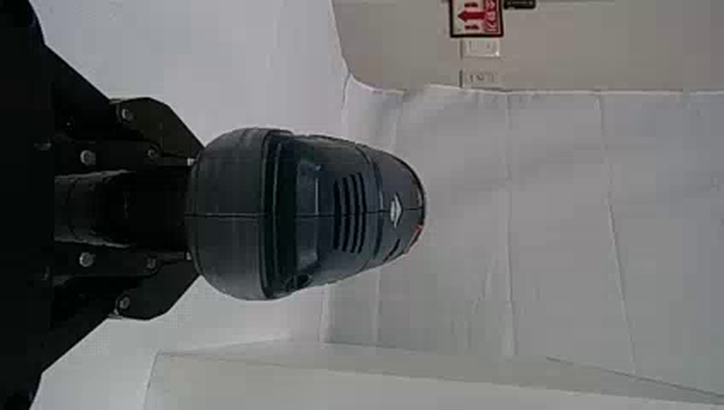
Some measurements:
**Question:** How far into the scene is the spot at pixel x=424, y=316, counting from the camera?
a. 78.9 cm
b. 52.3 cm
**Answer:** a

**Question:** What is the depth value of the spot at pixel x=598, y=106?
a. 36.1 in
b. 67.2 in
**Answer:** a

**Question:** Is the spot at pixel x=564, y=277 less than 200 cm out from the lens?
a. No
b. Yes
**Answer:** b

